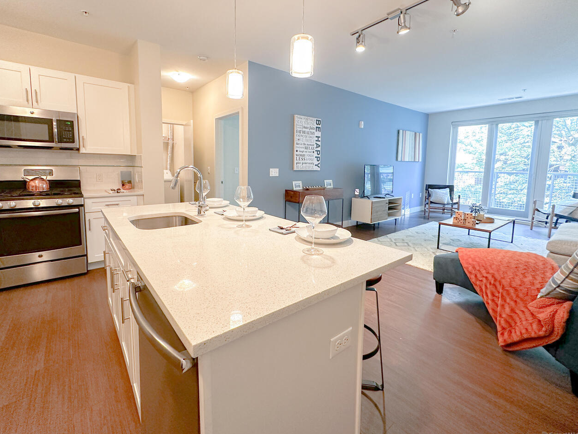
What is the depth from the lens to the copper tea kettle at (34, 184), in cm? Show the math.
Edge pixels: (26, 184), (49, 183)
True size parallel to the image plane ≈ 25.0 cm
Size in pixels = √((49 - 26)² + (184 - 183)²) = 23 px
Focal length ≈ 260 px
Depth = focal length × true size / size in pixels = 260 × 25.0 / 23 = 282.6 cm
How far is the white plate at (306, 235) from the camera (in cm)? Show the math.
Edge pixels: (295, 233), (351, 237)
True size parallel to the image plane ≈ 26.7 cm
Size in pixels = √((351 - 295)² + (237 - 233)²) = 56 px
Depth = focal length × true size / size in pixels = 260 × 26.7 / 56 = 124.0 cm
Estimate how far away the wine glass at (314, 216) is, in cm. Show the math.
Edge pixels: (313, 195), (313, 254)
True size parallel to the image plane ≈ 25.1 cm
Size in pixels = 254 - 195 = 59 px
Depth = focal length × true size / size in pixels = 260 × 25.1 / 59 = 110.6 cm
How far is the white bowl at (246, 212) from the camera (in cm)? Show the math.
Edge pixels: (234, 210), (258, 210)
True size parallel to the image plane ≈ 16.7 cm
Size in pixels = 258 - 234 = 24 px
Depth = focal length × true size / size in pixels = 260 × 16.7 / 24 = 180.9 cm
